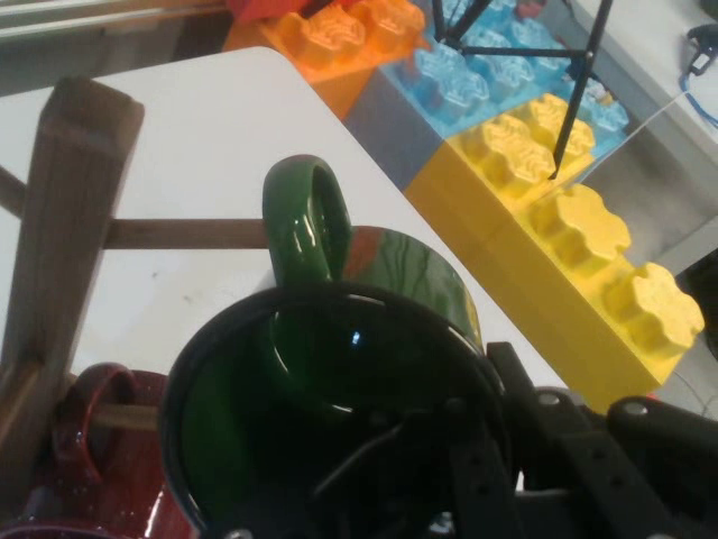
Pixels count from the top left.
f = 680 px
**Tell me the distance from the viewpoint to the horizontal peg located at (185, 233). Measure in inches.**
8.0

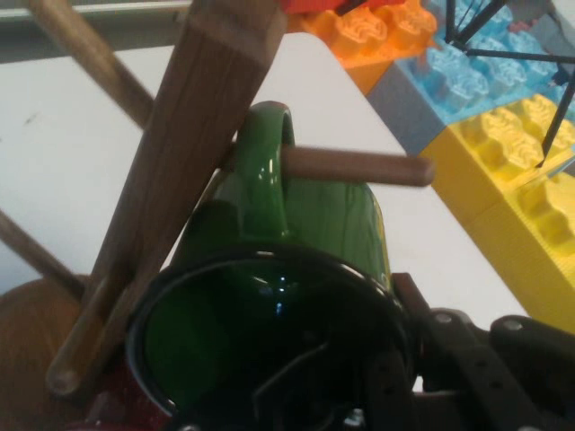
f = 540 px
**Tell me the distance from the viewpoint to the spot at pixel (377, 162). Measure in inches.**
6.1

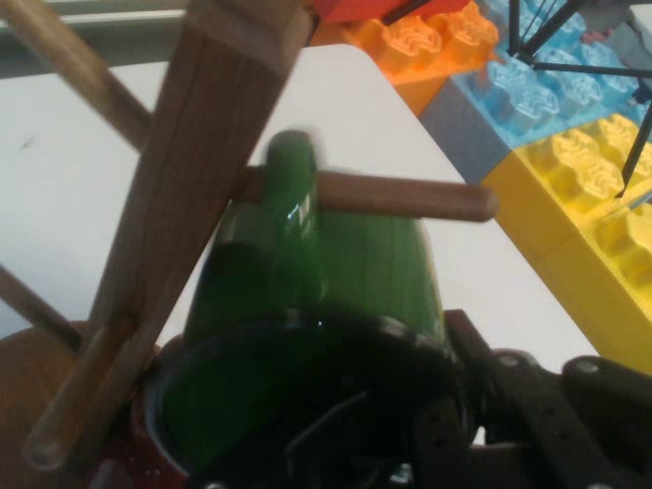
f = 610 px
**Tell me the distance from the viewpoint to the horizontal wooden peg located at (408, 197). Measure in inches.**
5.6

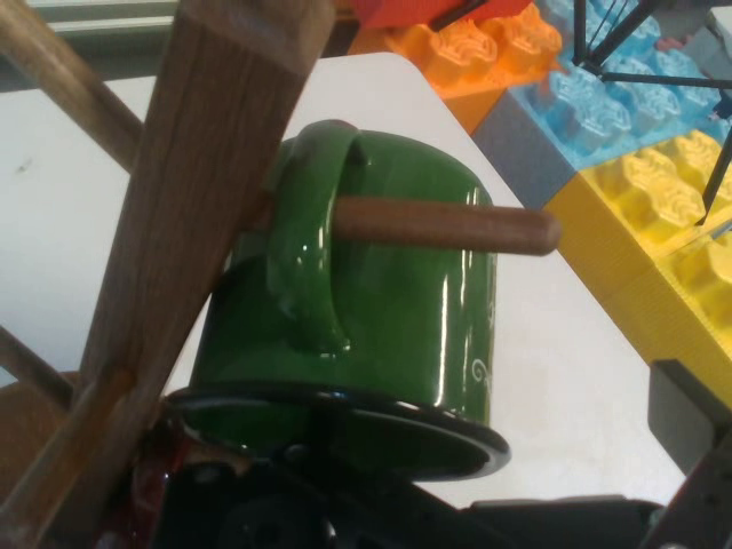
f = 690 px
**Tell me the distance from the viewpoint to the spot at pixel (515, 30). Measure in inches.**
38.8

